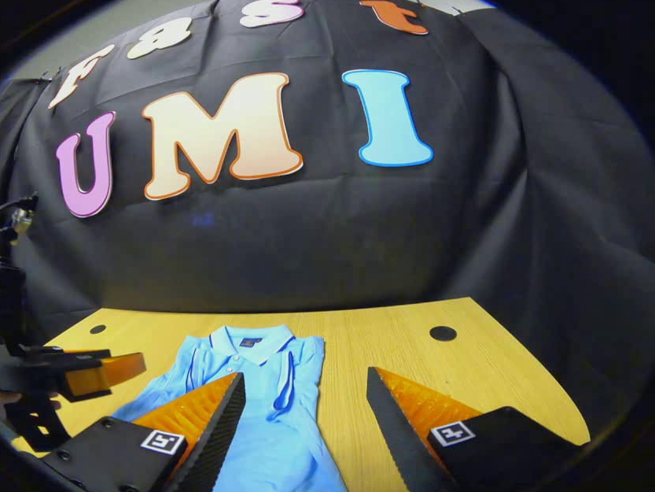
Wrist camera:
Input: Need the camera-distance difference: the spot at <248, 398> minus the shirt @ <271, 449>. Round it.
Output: Just about 0.09 metres.
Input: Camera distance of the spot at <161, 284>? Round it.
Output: 0.52 metres, roughly.
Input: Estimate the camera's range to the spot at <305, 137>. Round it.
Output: The camera is 0.47 metres from the spot at <305, 137>.
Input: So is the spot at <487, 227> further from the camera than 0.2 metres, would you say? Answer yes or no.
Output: yes
